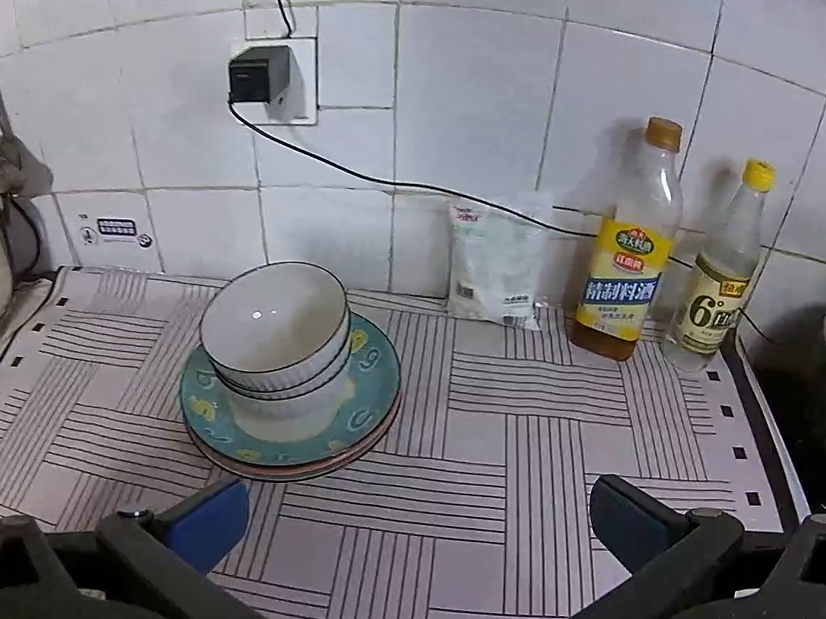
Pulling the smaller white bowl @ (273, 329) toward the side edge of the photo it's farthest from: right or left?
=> right
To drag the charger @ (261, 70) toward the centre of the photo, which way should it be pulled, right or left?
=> right
